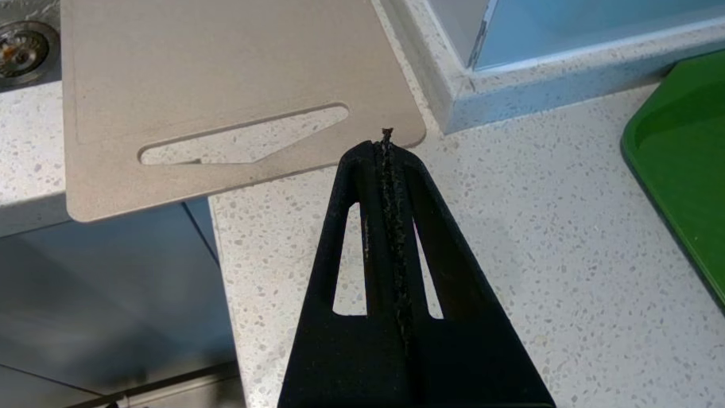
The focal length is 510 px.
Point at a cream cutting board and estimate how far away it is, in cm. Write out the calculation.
Pixel: (224, 36)
Edges: (62, 56), (389, 43)
Apparent span = √((389 − 62)² + (56 − 43)²) = 327 px
Actual span ≈ 25.3 cm
Depth = focal length × actual span ÷ apparent span = 510 × 25.3 ÷ 327 = 39.5 cm
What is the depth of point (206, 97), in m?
0.373
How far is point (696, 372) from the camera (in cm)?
27.5
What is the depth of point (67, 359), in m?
0.629
